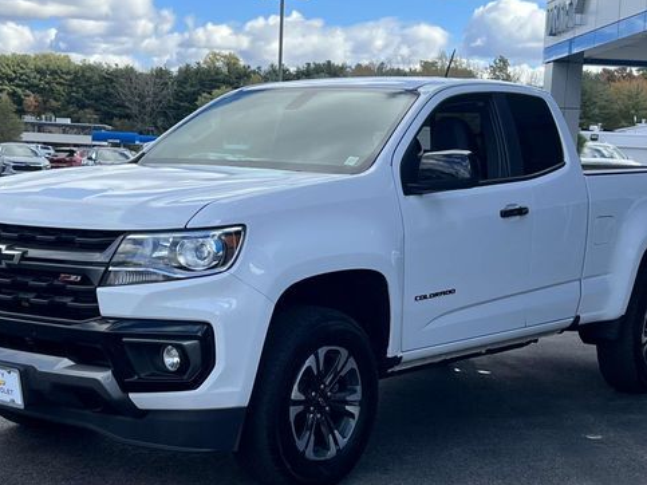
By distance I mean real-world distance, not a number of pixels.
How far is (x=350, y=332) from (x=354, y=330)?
0.11ft

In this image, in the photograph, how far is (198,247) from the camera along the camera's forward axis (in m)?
4.44

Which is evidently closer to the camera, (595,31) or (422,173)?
(422,173)

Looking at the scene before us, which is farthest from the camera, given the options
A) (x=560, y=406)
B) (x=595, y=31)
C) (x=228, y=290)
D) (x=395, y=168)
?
(x=595, y=31)

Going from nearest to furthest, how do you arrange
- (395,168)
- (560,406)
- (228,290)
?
(228,290)
(395,168)
(560,406)

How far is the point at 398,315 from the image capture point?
17.3 ft

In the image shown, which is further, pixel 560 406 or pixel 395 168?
pixel 560 406

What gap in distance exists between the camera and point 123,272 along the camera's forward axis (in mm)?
4415

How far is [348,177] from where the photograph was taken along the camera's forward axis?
203 inches

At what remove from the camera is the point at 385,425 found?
250 inches

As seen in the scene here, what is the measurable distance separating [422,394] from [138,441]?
3.12m

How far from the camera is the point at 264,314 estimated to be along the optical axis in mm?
4539

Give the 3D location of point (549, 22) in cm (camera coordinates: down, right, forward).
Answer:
(-578, 595, 2817)

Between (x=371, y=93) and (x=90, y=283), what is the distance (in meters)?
2.25

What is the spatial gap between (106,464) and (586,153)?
29.4 m

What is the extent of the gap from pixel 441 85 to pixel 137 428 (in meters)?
2.69

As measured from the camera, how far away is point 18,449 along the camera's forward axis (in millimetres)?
5579

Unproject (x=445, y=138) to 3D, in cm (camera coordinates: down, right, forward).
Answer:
(-58, 69, 601)

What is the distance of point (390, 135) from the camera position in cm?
551

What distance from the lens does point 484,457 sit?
5693 millimetres

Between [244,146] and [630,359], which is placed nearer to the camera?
[244,146]

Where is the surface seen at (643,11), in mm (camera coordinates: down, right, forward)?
(-4695, 6509, 21823)

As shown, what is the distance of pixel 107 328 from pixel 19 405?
0.61 m
